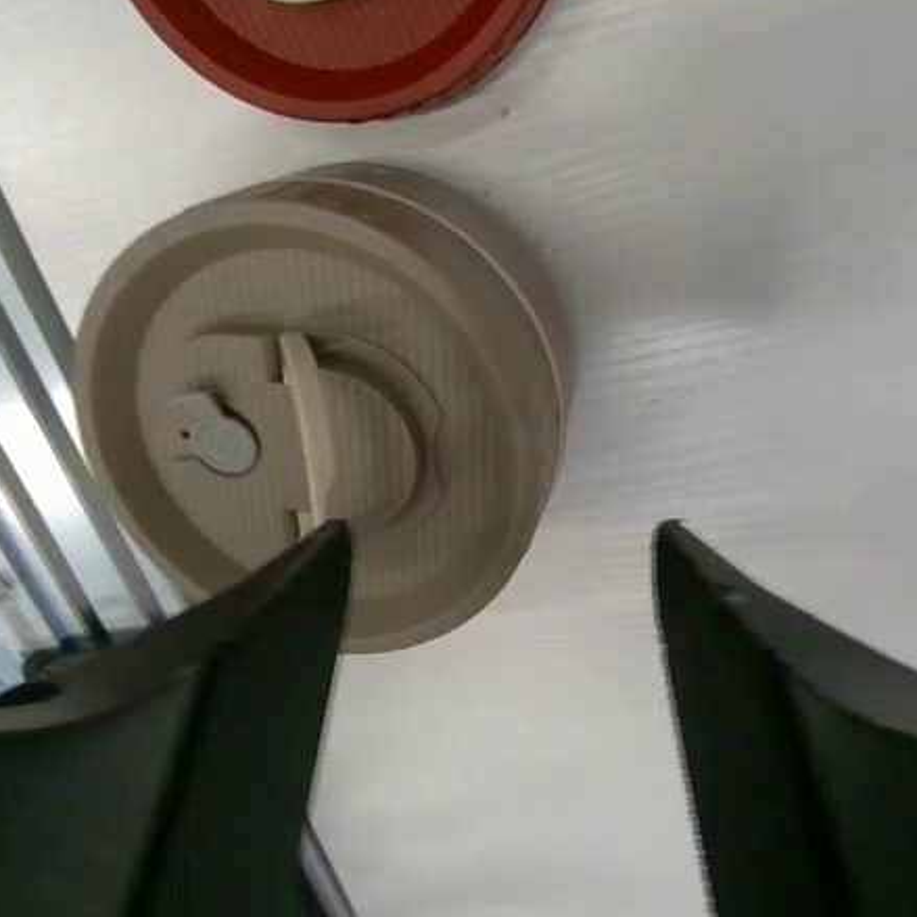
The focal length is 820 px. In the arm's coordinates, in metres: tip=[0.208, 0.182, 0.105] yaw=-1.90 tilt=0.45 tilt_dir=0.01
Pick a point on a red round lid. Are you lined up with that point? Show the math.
Red round lid: at (320, 17)
Going straight down, the gripper lands at: (525, 442)
Gap right in the image ≈ -0.059 m
Gap up in the image ≈ 0.085 m
Image right, in the arm's axes = (cos(yaw), sin(yaw)) = (cos(-1.90), sin(-1.90)) = (-0.323, -0.946)
Image up, in the arm's axes = (-sin(yaw), cos(yaw)) = (0.946, -0.323)
Move = gap right × image right + gap up × image up = -0.059 × (-0.323, -0.946) + 0.085 × (0.946, -0.323) = (0.099, 0.028) m
Target = tip + move = (0.208, 0.182) + (0.099, 0.028) = (0.307, 0.210) m
Distance to move = √(0.099² + 0.028²) = 0.103 m
Lined up (within 0.02 m)? 0.103 ≥ 0.02, so no
